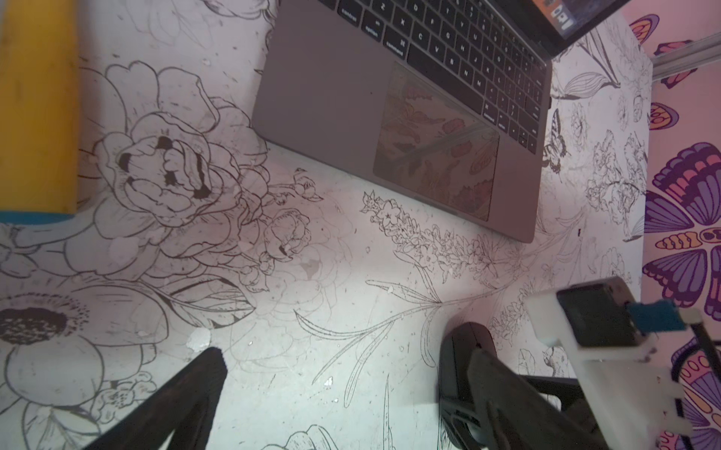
Find the left/right offset of the yellow handle located at (49, 27) relative to the tips of the gripper. Tell me briefly. From here, 11.9cm left.
Does the hand have to go higher or lower in its camera image to point at the yellow handle located at (49, 27)? Answer in a sentence. Shift up, then it points at the yellow handle located at (49, 27).
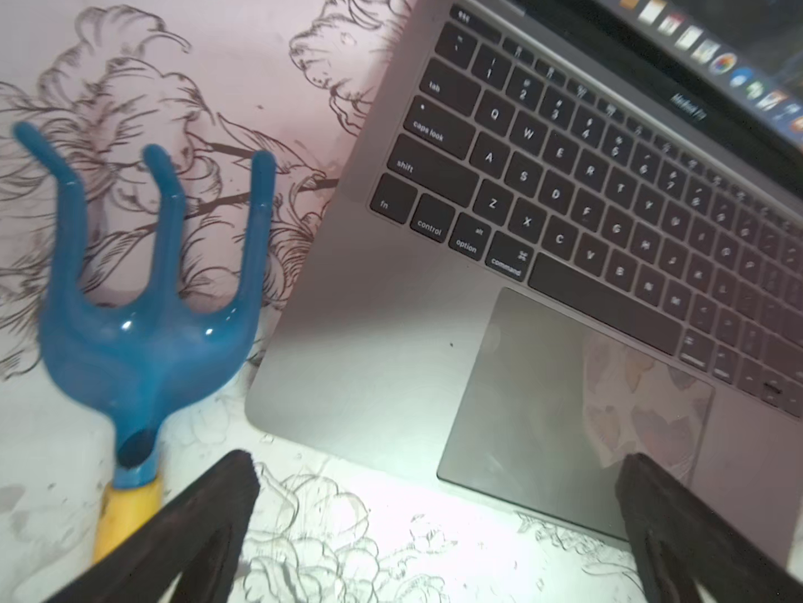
Find the left/right offset of the yellow handle located at (128, 506) relative to the tips of the gripper. Tell me briefly. From here, 10.9cm left.
Does the hand have to go higher or lower in its camera image to point at the yellow handle located at (128, 506)? Answer in a sentence. Shift down, then it points at the yellow handle located at (128, 506).
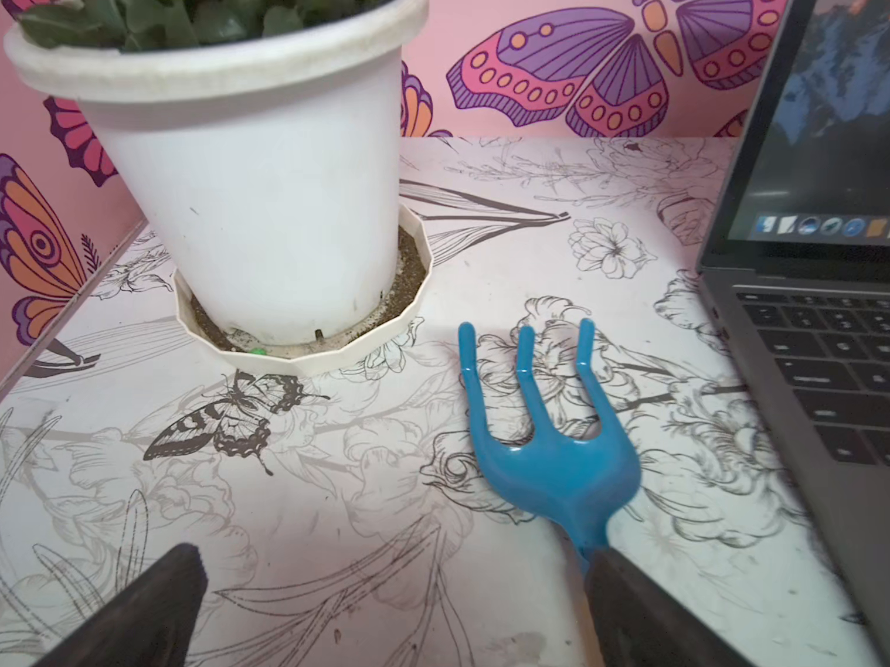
Find the left/right offset of the white potted plant located at (237, 101) relative to the tips of the gripper. Tell me briefly. From here, 5.1cm left.
Does the hand have to go higher or lower in its camera image to point at the white potted plant located at (237, 101)? Answer in a sentence. Shift up, then it points at the white potted plant located at (237, 101).
